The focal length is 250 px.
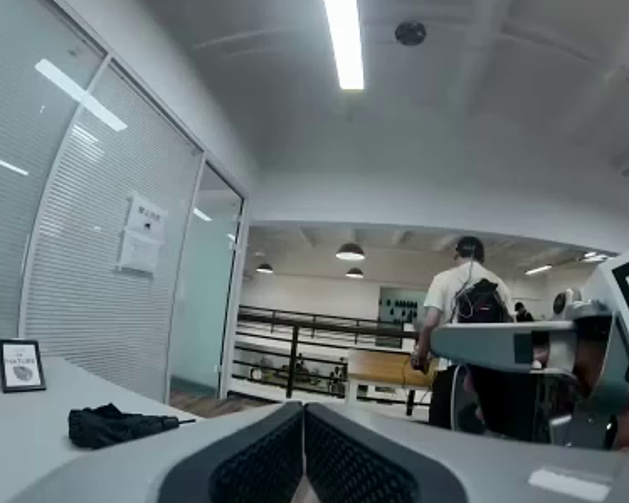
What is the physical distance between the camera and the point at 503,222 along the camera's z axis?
254.7 cm

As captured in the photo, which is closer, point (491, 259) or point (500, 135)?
point (500, 135)

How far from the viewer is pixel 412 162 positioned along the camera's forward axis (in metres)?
2.92

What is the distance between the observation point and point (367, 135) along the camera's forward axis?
3106 mm

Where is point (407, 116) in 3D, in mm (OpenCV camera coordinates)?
(1206, -1753, 3046)

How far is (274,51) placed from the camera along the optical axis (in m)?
2.29

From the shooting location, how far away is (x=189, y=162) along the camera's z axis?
74.48 inches

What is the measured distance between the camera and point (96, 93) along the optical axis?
1006 mm

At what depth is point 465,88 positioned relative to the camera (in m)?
2.40

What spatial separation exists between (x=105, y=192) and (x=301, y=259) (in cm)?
427.0

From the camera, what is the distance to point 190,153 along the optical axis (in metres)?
1.90

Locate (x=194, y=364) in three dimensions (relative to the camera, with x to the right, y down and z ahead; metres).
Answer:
(-1.155, 1.070, 2.128)

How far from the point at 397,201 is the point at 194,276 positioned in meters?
2.28

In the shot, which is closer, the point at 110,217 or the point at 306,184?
the point at 110,217

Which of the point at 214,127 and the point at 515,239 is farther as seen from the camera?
the point at 515,239

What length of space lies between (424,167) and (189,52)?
8.731ft

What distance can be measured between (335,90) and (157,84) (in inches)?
79.43
